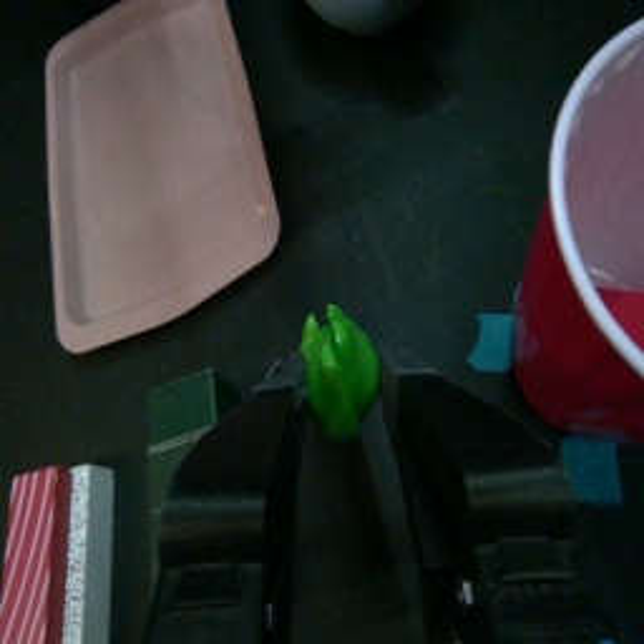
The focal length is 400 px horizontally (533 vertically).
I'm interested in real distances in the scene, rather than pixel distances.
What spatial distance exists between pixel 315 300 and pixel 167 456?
0.308ft

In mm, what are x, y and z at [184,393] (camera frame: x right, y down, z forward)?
(-64, 25, 181)

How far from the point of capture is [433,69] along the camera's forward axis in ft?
0.825

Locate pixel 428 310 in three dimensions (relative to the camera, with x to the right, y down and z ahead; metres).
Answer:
(0.054, -0.004, 0.204)

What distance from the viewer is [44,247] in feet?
0.858

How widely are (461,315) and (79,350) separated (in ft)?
0.696

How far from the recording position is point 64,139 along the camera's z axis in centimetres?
27.8

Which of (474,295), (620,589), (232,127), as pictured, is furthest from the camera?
(232,127)

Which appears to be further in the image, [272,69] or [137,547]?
[272,69]

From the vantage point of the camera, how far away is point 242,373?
211 millimetres

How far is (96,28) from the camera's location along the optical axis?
0.304 metres

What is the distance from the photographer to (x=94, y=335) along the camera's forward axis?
0.227m

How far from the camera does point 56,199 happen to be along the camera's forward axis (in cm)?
25.8

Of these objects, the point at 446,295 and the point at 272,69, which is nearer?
the point at 446,295

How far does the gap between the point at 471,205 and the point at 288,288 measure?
0.108 meters

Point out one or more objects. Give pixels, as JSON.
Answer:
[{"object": "peas", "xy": [338, 366]}]

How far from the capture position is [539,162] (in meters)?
0.219

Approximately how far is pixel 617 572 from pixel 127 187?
0.306 meters
